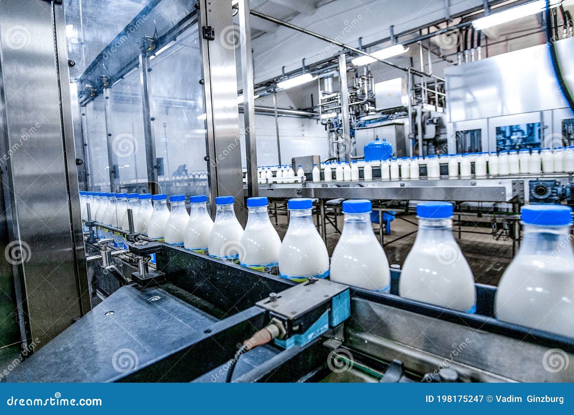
Depth comparison between the white milk bottle at column 438, row 263 and the blue label on bottle at column 304, row 277: which is farther?
The blue label on bottle
From the camera, how far is point column 45, row 71?
86.8 cm
At what distance from the camera does point column 434, row 335 appear?
54.2 cm
Which is closer to where the photo was taken from, point column 444, row 336 or point column 13, row 42?
Point column 444, row 336
Not the pixel distance, the real one: how far is the white milk bottle at column 438, row 263 from the blue label on bottle at column 304, row 277?
21.9 cm
